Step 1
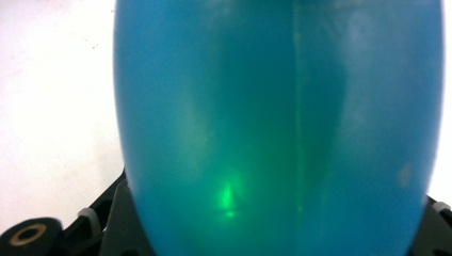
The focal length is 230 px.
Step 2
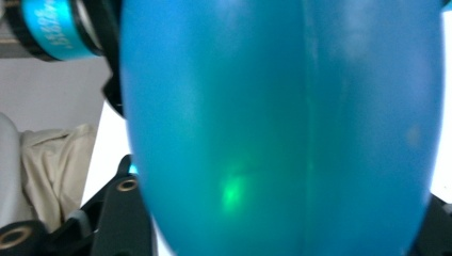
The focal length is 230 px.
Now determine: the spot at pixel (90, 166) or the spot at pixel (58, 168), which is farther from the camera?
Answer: spot at pixel (58, 168)
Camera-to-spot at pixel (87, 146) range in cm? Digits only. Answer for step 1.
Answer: 20.3
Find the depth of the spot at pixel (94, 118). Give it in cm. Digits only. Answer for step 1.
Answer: 21.3
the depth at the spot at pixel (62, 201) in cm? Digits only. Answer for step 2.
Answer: 37.3
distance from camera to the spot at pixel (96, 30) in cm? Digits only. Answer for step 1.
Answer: 25.3
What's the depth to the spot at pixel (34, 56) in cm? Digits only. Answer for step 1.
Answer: 24.3
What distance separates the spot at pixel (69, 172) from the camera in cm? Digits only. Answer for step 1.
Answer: 19.5
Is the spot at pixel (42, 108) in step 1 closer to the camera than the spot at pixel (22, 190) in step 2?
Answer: Yes.
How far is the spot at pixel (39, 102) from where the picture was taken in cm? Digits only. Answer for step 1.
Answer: 22.1
